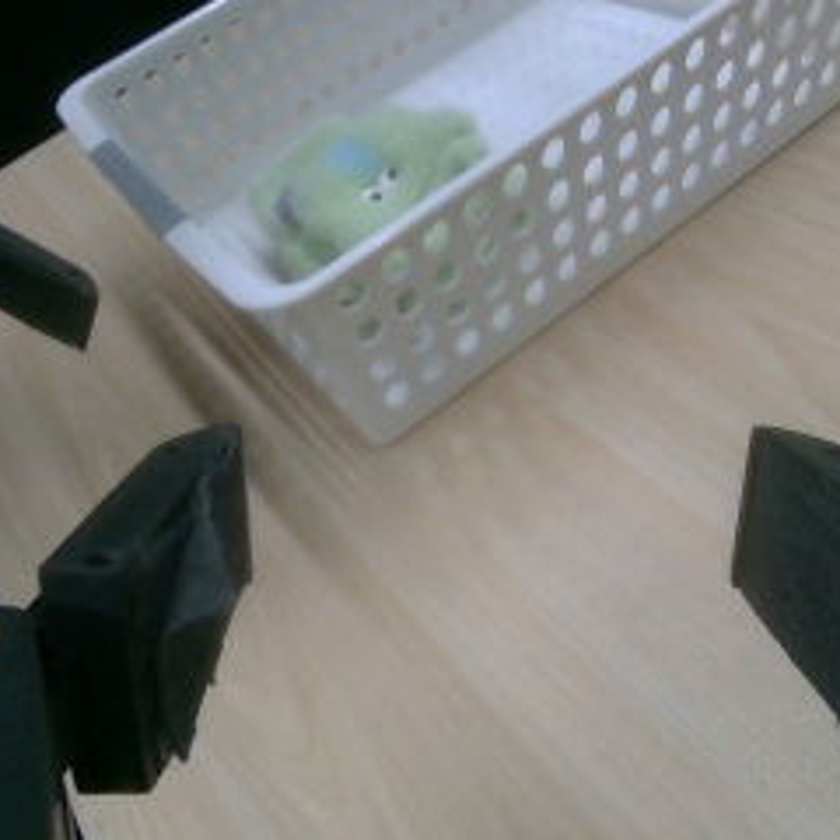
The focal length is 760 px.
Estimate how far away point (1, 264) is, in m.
0.223
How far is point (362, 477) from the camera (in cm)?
26.4
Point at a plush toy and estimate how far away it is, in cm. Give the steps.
Pixel: (383, 155)
Endpoints: (267, 233), (453, 109)
Size in the image = sqrt((453 - 267)^2 + (233 - 109)^2) = 224 px
Real size ≈ 9.1 cm
Distance = focal length * real size / size in the image = 760 * 9.1 / 224 = 30.9 cm
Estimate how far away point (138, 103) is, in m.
0.332
